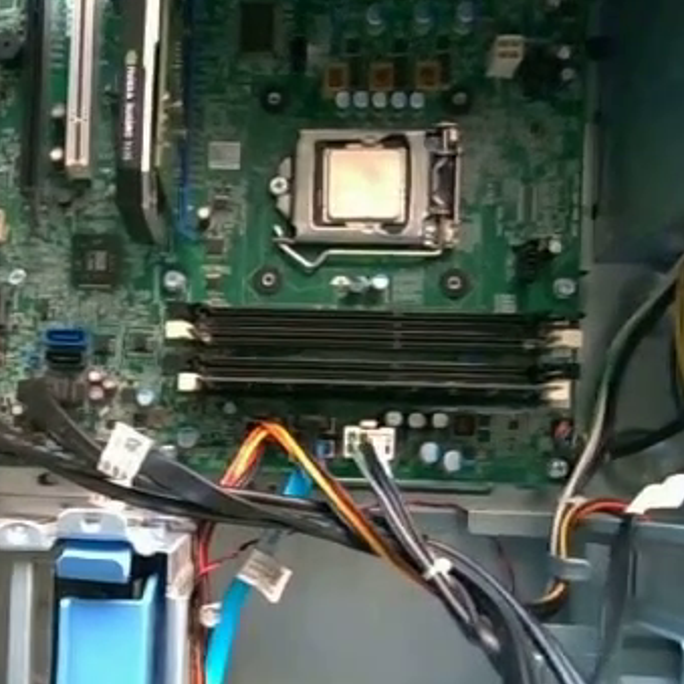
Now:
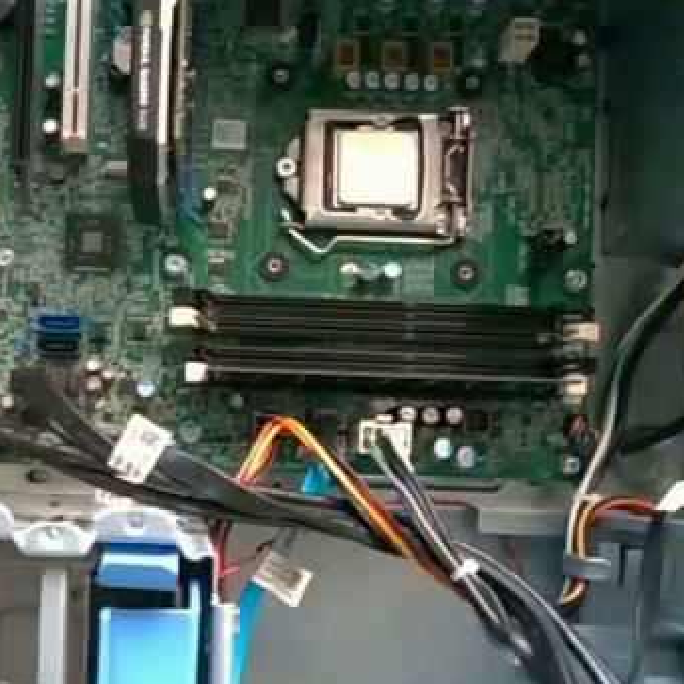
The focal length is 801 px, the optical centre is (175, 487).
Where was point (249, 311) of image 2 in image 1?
[242, 323]
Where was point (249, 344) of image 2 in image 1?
[240, 353]
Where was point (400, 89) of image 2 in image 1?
[388, 108]
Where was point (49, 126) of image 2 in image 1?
[55, 153]
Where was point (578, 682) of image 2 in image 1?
[535, 678]
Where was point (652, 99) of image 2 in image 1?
[636, 110]
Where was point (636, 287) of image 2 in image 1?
[627, 293]
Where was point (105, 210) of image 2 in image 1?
[109, 230]
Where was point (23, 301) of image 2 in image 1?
[33, 316]
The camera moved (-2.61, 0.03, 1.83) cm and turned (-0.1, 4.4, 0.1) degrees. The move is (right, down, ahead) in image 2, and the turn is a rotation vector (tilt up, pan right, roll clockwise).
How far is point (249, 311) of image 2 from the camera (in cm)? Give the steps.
In image 1: (242, 323)
Lens distortion: small
Corrected for the turn = (242, 323) rotated by (0.1, -4.4, -0.1) degrees = (180, 322)
Parallax in x = 180 - 249 = -69 px
Pixels from centre = 180 - 175 = 5 px
Depth = (focal length * move right - pixels from centre * move ahead) / parallax = (801 * (-2.61) - 5 * 1.83) / (-69) = (-2090.61 - 9.15) / (-69) = -2099.76 / (-69) = 30.4 cm
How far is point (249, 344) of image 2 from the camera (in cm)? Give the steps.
In image 1: (240, 353)
Lens distortion: small
Corrected for the turn = (240, 353) rotated by (0.1, -4.4, -0.1) degrees = (178, 352)
Parallax in x = 178 - 249 = -71 px
Pixels from centre = 178 - 175 = 3 px
Depth = (focal length * move right - pixels from centre * move ahead) / parallax = (801 * (-2.61) - 3 * 1.83) / (-71) = (-2090.61 - 5.49) / (-71) = -2096.1 / (-71) = 29.5 cm
